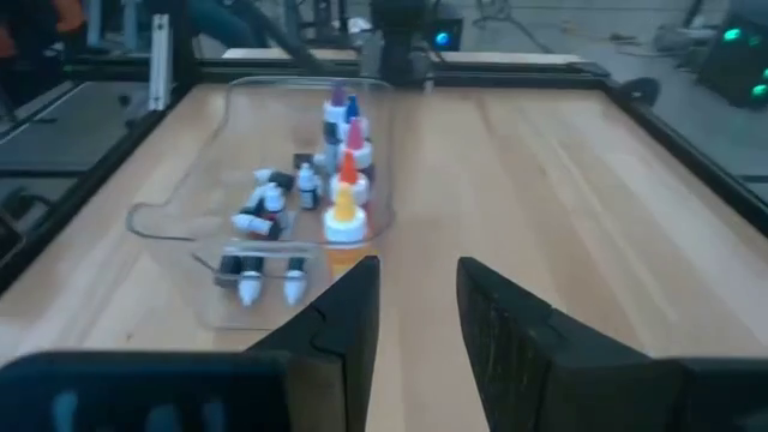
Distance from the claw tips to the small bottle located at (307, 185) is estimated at 0.309 m.
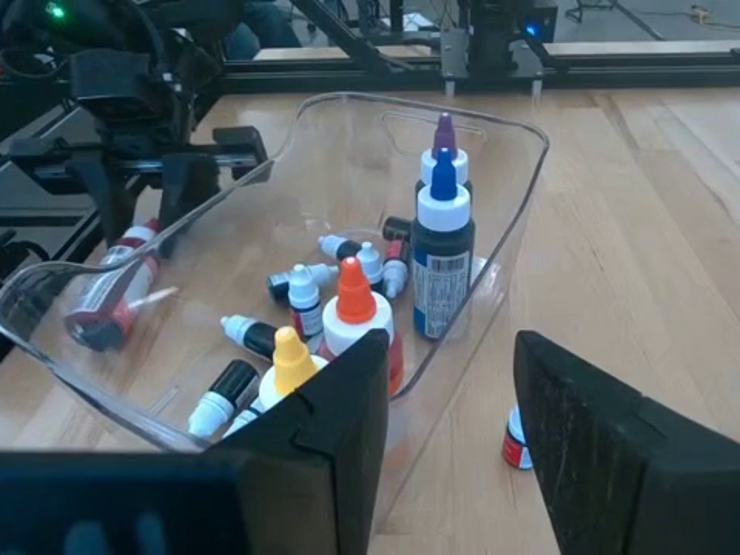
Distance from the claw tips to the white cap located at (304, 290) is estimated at 0.209 m.
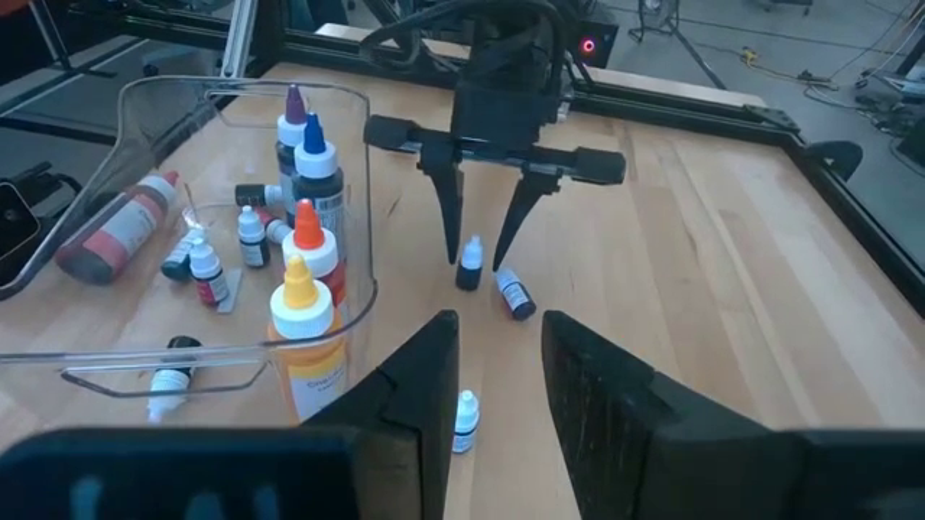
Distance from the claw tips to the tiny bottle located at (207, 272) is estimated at 0.262 m.
